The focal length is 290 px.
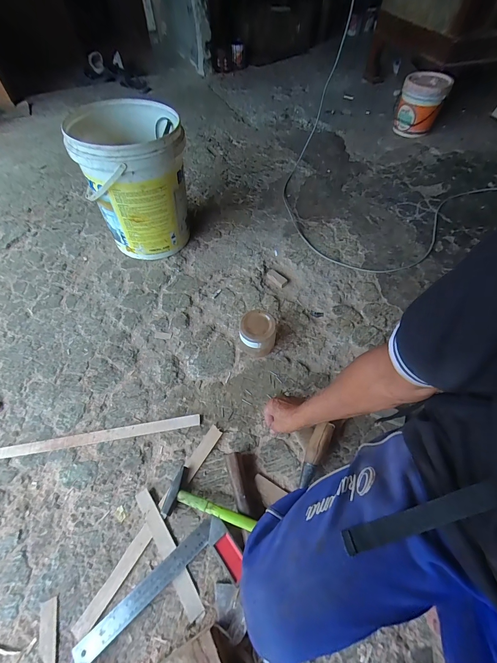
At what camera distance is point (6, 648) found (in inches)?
19.41

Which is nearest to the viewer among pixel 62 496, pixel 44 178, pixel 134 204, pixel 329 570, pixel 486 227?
pixel 329 570

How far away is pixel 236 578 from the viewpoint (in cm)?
50.6

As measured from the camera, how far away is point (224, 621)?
19.44 inches

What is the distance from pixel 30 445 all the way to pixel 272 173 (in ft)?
4.136

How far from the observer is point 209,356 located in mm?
784

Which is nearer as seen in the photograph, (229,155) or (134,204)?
(134,204)

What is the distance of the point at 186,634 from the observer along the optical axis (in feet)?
1.634

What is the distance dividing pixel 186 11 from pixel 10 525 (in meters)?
2.433

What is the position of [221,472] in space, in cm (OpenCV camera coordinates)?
(-6.0, 30.9, 63.4)

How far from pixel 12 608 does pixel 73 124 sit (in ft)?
3.615

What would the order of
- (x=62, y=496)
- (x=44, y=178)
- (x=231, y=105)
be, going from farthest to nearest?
1. (x=231, y=105)
2. (x=44, y=178)
3. (x=62, y=496)

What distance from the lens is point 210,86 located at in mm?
1775

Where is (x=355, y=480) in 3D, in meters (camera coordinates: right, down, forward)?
(0.146, 0.203, 0.396)

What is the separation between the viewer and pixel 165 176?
2.596ft

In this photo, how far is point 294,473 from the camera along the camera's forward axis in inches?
24.75

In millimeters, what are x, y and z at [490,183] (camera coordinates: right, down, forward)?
(955, -584, 1147)

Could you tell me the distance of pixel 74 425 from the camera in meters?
0.690

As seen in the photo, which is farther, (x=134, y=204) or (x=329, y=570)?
(x=134, y=204)

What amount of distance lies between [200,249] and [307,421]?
2.377ft

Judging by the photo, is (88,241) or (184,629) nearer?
(184,629)

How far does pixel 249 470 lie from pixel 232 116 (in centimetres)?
168.6

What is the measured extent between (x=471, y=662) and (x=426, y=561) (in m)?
0.220
